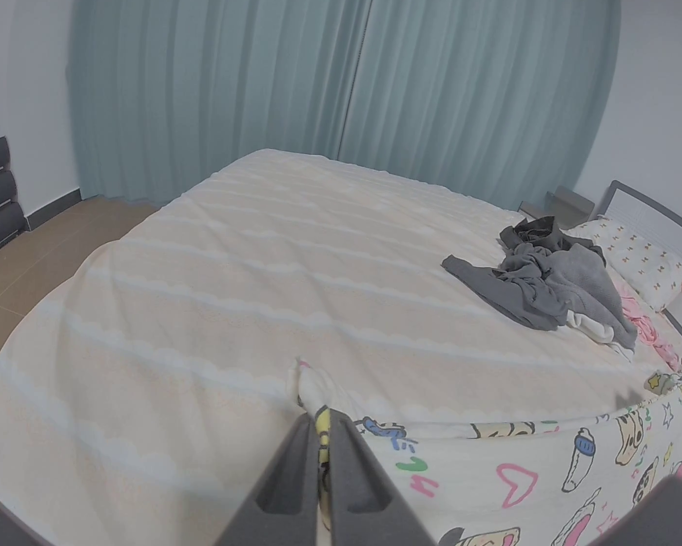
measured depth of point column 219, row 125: 113.4 centimeters
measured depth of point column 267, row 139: 120.1 centimeters
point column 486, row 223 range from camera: 73.5 centimeters
